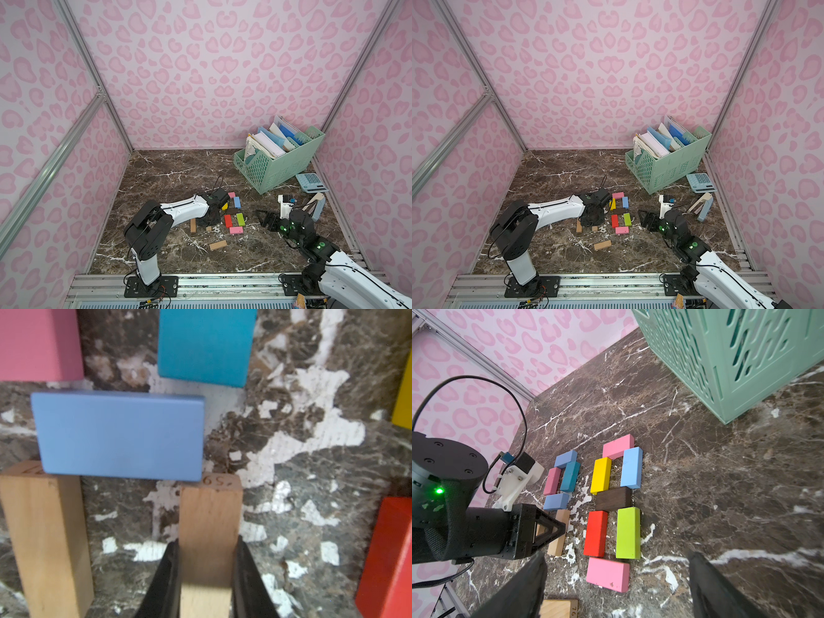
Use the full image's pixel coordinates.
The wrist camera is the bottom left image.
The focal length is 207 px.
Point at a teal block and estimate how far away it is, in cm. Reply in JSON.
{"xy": [209, 314], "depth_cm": 6.3}
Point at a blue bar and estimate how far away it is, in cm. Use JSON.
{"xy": [118, 435], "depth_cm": 7.4}
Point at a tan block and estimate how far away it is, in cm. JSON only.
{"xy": [44, 546], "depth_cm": 8.9}
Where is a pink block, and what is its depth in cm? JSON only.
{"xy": [16, 314], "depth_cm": 6.5}
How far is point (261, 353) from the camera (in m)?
0.080
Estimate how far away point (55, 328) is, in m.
0.067
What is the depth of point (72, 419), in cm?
7.3
